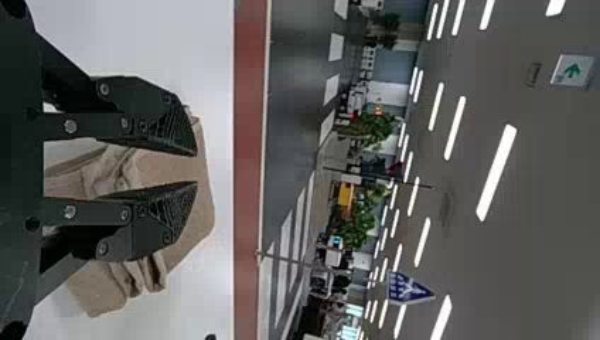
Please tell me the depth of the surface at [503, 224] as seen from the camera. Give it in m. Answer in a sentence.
By my estimate, the surface at [503, 224] is 3.5 m from the camera.

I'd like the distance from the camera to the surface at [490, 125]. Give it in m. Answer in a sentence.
Relative to the camera, the surface at [490, 125] sits at a depth of 4.4 m.

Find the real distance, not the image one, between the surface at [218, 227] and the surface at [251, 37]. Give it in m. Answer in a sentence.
The actual distance between the surface at [218, 227] and the surface at [251, 37] is close to 2.4 m.

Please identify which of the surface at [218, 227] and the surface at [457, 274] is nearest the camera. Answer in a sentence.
Of the surface at [218, 227] and the surface at [457, 274], the lower depth value goes to the surface at [218, 227].

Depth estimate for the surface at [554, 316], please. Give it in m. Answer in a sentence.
The surface at [554, 316] sits 2.4 m from the camera.

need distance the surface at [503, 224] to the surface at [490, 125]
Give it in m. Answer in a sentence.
Going straight from the surface at [503, 224] to the surface at [490, 125] covers 1.6 m.

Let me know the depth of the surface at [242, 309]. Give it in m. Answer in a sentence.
Along the camera's viewing axis, the surface at [242, 309] is 3.7 m out.

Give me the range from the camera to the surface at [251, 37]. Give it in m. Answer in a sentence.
The picture puts the surface at [251, 37] at a depth of 2.6 m.

